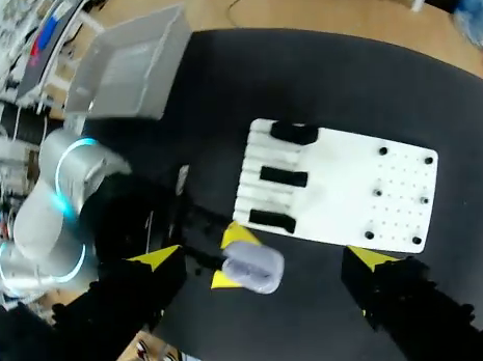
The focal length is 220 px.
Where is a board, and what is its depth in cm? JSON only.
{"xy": [346, 191], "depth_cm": 29.3}
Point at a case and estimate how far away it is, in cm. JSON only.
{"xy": [253, 267], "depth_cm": 16.8}
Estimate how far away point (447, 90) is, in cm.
27.4
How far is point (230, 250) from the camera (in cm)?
16.1
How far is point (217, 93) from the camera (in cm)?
35.6
